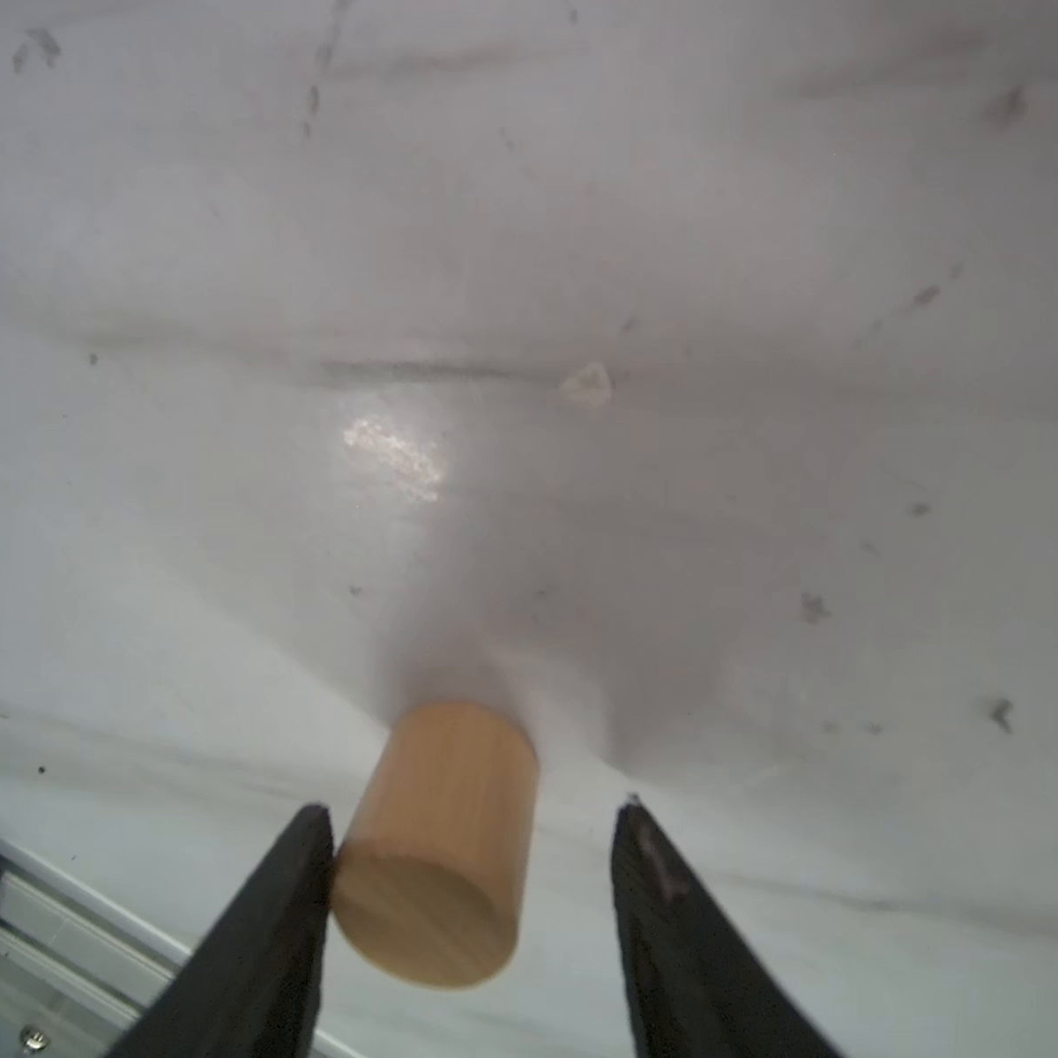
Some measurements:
Input: Check whether the tan cylinder measures more than 0.5 inches from side to side.
Output: yes
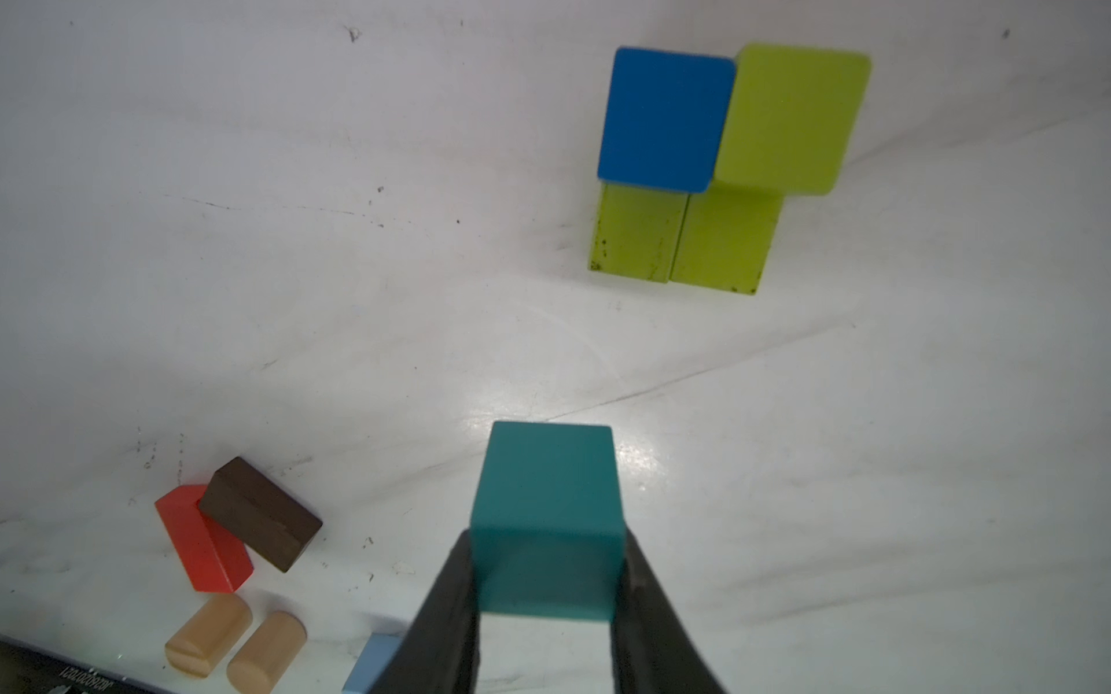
Input: Check whether the blue cube at (669, 90) measures more than 0.6 inches from side to side.
Output: yes
